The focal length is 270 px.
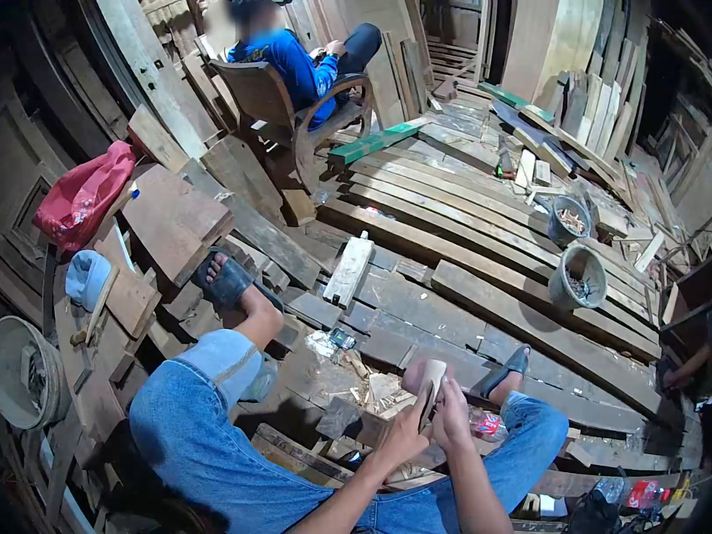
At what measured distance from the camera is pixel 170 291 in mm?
588

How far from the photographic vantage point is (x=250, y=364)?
43.3 cm

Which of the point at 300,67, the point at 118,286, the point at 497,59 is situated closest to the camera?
the point at 118,286

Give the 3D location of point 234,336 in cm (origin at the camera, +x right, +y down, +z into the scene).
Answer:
(-22.9, 13.1, 47.0)

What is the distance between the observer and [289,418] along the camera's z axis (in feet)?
4.49

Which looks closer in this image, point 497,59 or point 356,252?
point 356,252

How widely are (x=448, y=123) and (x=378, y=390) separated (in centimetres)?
178.2

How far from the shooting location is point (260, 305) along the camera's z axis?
23.84 inches

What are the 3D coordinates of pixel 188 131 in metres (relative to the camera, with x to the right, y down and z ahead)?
(-0.729, -0.588, 0.918)

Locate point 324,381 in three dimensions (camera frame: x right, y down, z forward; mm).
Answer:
(-124, 458, 1023)

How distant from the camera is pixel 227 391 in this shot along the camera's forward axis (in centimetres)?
34.0

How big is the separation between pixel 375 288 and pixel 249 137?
1.06 meters

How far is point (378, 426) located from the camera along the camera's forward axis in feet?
1.83

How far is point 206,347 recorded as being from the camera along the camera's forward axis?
392mm

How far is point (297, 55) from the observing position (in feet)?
2.50

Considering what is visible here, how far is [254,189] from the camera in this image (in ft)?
3.73

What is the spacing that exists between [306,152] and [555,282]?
131.5 centimetres

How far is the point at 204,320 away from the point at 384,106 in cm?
153.9

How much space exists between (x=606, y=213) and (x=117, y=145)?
264.4cm

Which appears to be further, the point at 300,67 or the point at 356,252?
the point at 356,252

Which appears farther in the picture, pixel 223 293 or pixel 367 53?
pixel 367 53

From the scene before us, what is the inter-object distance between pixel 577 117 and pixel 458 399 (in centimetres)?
232.7

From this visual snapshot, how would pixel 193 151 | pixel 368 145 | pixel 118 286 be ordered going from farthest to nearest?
pixel 368 145, pixel 193 151, pixel 118 286
